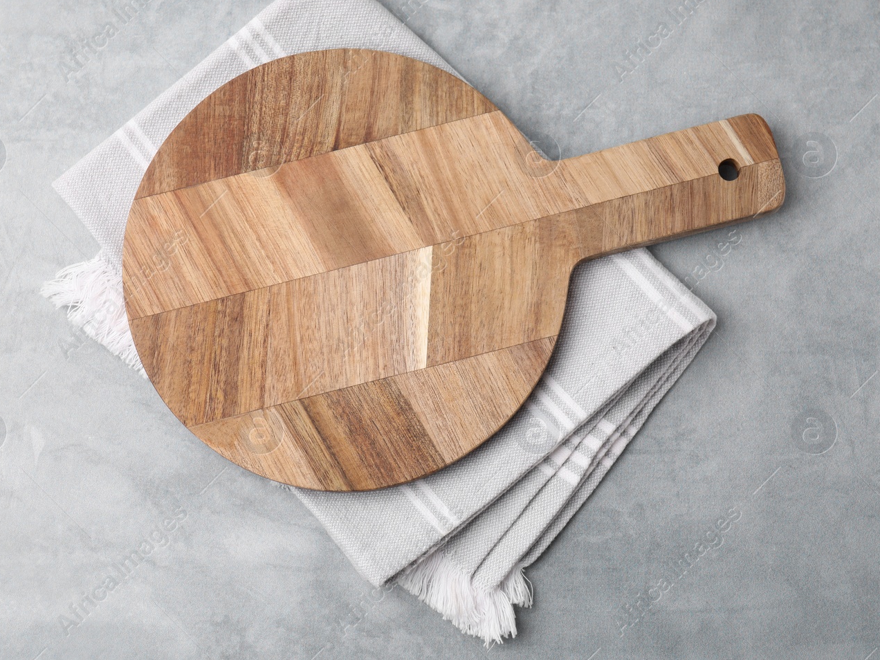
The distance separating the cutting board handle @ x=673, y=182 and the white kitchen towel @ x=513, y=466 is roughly 7.2 inches.
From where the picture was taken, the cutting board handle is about 21.6 inches away.
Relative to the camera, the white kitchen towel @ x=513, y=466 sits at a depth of 21.9 inches.
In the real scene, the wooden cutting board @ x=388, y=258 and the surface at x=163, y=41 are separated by 8.4 inches, point to point.
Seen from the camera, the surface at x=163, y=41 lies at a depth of 24.4 inches.
